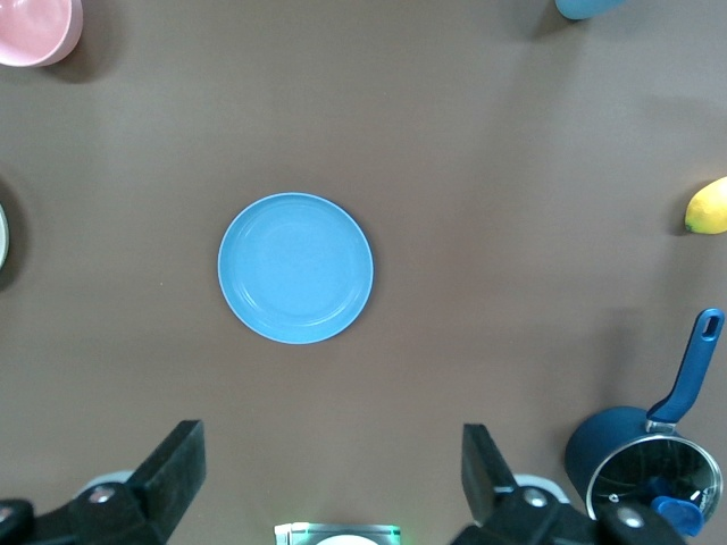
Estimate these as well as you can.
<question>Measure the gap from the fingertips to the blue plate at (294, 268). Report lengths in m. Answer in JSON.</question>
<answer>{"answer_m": 0.437}</answer>
